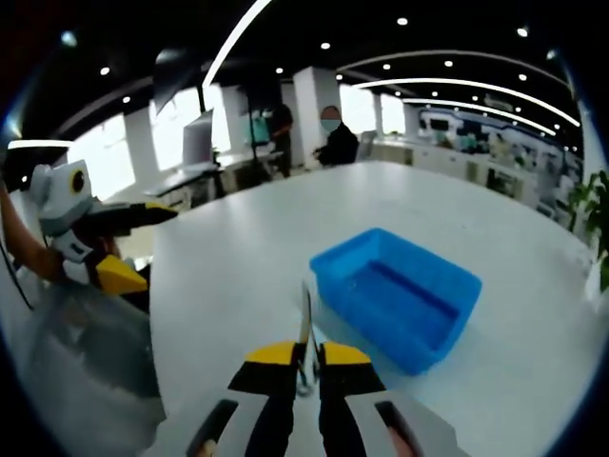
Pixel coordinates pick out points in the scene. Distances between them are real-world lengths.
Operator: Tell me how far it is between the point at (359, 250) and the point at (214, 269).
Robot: 9.3 in.
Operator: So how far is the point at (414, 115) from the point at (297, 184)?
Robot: 239.4 in.
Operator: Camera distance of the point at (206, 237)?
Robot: 17.0 in.
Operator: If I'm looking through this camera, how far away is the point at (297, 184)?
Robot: 28.7 in.
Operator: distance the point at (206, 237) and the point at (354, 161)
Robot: 63.7 in.
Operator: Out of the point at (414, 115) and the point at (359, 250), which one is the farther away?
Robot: The point at (414, 115).
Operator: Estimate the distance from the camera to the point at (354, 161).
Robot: 67.0 in.
